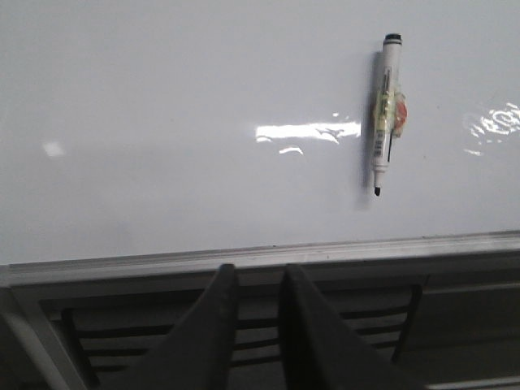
Which way should you move, and how far in each direction, so you point directly at the marker seen at x=385, y=103?

106 millimeters right, 14 millimeters up

By how much should the gripper move forward to bring its tips level with the marker seen at x=385, y=103?

232 millimeters

